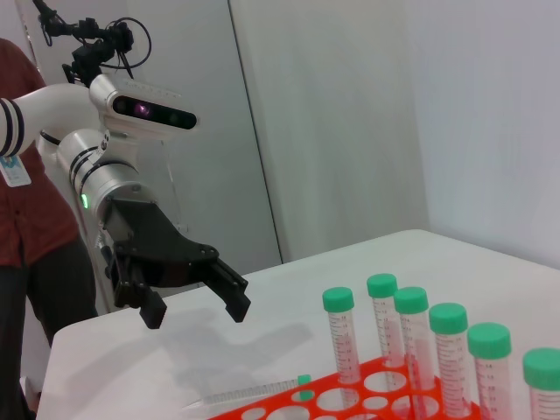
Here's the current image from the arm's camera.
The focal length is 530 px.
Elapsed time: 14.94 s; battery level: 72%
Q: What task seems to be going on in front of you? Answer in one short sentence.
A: A robot arm seems to be sorting capped tubes, with one still lying flat.
Q: Which is farther out, the point at x=199, y=163 or the point at x=482, y=70? Reply in plain English.
A: The point at x=199, y=163, it's more distant.
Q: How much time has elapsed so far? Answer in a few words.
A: 14.94 s
Q: Of the red shirt located at x=33, y=217 and the point at x=291, y=286, which lies nearer to the camera? Reply in plain English.
A: The point at x=291, y=286, it seems.
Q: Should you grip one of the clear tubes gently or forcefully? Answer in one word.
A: Gently
Q: Ranking the point at x=65, y=336 and the point at x=161, y=357 by distance from the camera, which comes out farther? Reply in plain English.
A: The point at x=65, y=336 is deeper.
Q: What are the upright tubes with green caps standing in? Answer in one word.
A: Rack
Q: For the point at x=461, y=154 and the point at x=363, y=15, which is farther from the camera? Reply in plain English.
A: The point at x=363, y=15 is farther.
